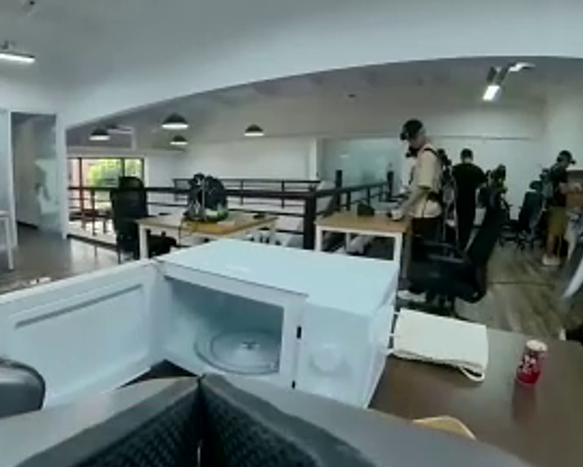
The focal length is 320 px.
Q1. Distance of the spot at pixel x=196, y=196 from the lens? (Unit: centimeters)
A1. 268.2 cm

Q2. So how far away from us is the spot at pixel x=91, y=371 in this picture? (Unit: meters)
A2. 0.505 m

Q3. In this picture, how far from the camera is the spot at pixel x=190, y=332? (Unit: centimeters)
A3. 73.0 cm

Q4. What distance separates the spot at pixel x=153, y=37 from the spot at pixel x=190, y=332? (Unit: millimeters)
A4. 4289 mm

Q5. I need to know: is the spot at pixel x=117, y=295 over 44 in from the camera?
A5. No

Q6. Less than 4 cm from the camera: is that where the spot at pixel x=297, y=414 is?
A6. No

